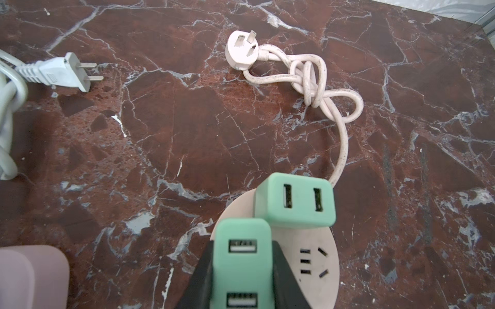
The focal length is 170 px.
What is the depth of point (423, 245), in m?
0.180
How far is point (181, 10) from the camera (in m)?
0.235
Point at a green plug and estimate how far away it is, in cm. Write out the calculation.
Pixel: (243, 256)
Edge pixels: (212, 263), (272, 263)
Span in the image = 272 − 212 = 60 px
Physical span ≈ 2.5 cm
Depth = focal length × physical span / span in the image = 170 × 2.5 / 60 = 7.1 cm
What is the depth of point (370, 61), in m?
0.262
